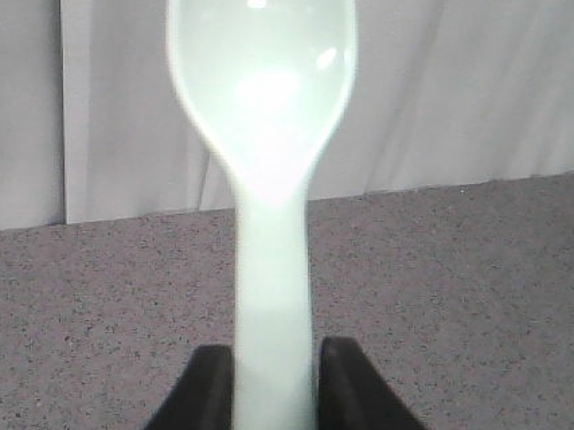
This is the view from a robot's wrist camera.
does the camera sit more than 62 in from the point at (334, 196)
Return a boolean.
false

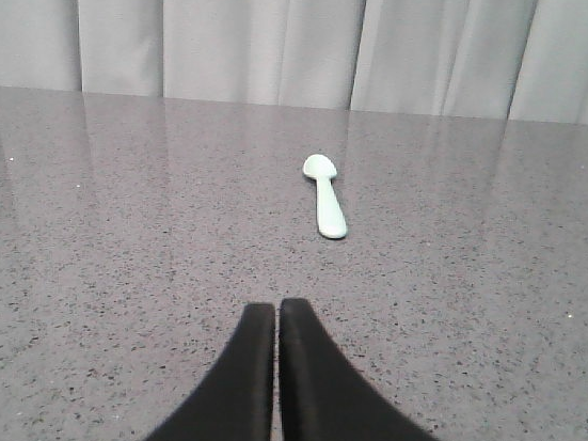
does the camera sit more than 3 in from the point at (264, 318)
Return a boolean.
true

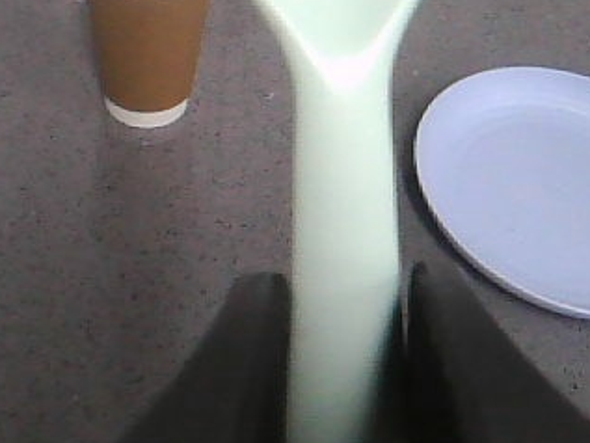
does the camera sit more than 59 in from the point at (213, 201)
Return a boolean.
false

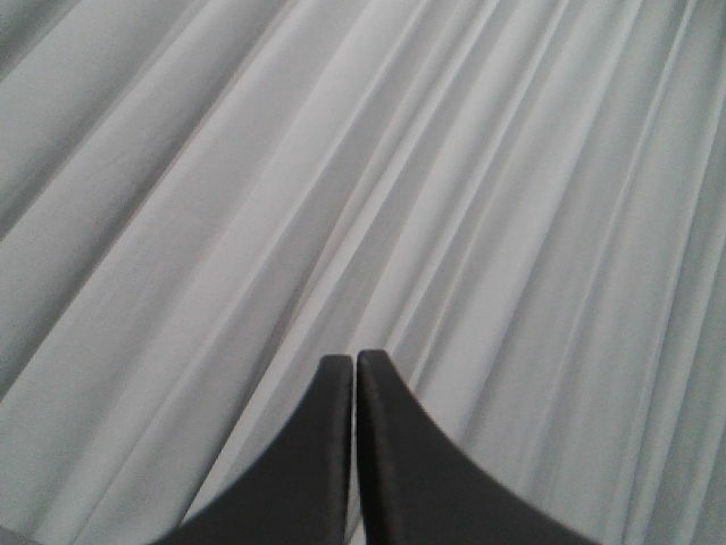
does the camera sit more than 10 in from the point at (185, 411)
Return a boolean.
true

